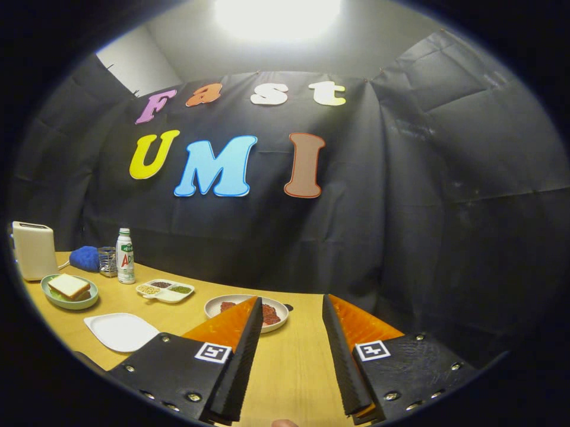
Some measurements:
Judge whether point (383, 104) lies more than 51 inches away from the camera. no
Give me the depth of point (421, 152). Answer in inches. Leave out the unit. 24.8
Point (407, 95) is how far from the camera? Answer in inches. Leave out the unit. 26.2
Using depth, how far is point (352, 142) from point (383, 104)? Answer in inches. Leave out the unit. 14.7
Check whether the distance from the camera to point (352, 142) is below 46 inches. yes
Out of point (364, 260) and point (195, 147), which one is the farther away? point (195, 147)
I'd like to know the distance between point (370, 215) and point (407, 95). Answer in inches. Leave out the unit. 30.4
